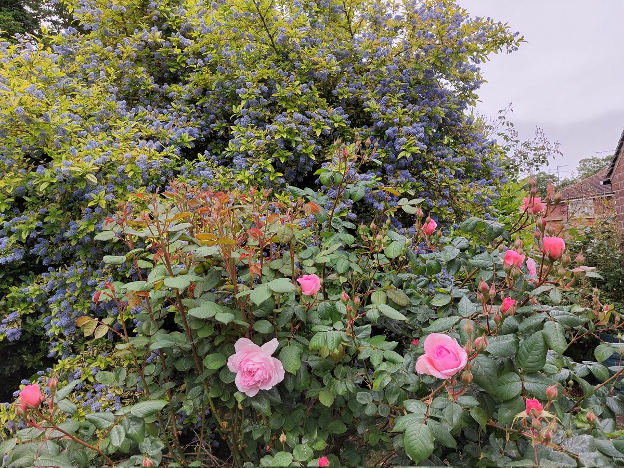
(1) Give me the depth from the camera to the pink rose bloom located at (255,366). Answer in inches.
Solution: 24.5 inches.
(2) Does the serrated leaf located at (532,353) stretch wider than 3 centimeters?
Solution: Yes.
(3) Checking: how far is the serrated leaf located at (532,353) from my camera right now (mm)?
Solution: 568 millimeters.
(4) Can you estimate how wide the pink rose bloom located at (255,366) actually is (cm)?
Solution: 9.4 centimeters.
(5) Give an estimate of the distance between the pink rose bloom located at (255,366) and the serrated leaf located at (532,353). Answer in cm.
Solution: 41.0 centimeters.
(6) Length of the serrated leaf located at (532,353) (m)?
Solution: 0.062 meters.
